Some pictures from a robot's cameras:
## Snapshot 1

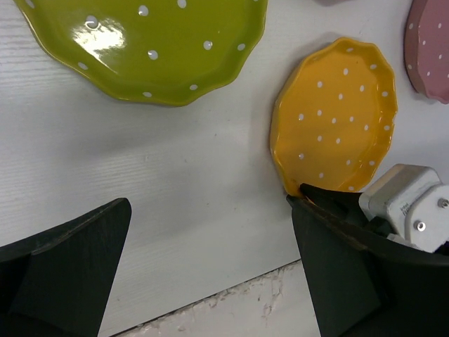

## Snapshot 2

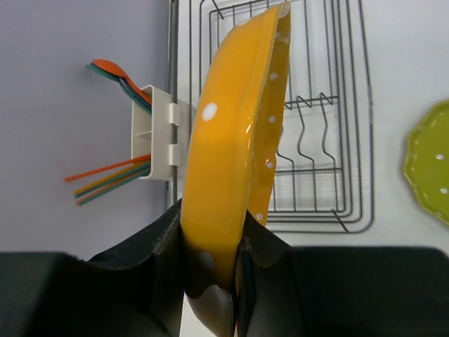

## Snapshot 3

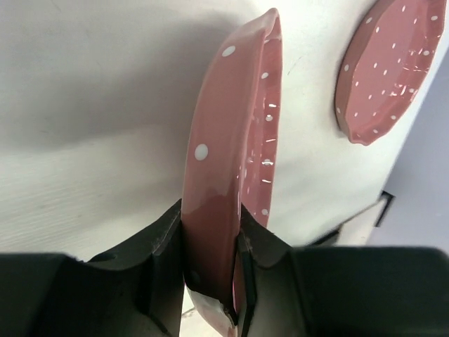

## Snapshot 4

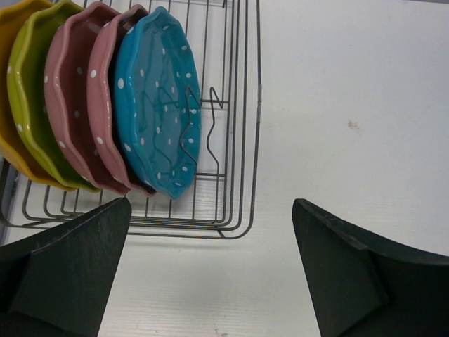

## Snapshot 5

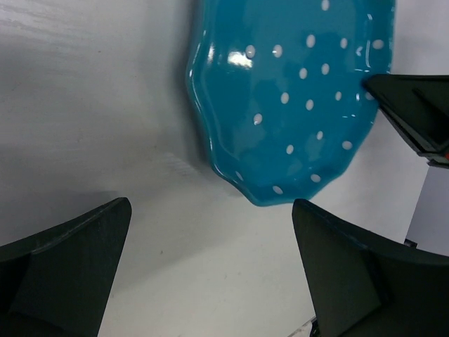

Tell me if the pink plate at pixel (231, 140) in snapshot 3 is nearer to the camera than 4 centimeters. no
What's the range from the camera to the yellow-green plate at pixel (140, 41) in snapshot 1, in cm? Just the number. 21.1
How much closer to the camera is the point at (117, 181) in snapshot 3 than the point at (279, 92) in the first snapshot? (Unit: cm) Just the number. 9.1
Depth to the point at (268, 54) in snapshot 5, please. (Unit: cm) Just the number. 17.6
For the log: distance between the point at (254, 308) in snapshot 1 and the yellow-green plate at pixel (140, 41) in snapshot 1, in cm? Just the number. 34.1
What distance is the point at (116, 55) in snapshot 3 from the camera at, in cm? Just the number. 16.0
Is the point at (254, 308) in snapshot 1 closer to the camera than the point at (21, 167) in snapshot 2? no
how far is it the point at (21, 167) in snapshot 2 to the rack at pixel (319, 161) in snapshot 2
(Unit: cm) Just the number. 39.0
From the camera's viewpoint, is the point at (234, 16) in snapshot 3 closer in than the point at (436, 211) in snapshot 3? yes
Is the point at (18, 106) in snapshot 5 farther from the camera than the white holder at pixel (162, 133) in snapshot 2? no
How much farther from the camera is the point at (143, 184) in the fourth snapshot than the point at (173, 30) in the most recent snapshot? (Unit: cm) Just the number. 12.4
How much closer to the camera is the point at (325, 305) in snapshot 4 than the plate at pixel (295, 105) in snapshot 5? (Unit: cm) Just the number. 9.9
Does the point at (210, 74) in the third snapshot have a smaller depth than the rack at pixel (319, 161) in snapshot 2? yes
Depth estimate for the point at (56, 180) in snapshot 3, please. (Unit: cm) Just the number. 17.2
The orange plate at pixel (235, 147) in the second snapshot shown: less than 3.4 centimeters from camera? no
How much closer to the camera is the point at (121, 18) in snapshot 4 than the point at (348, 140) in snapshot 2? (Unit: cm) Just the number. 19.4
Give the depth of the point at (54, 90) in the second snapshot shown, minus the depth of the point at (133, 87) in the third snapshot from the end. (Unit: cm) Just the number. 14.0
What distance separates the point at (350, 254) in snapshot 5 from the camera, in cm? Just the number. 8.6
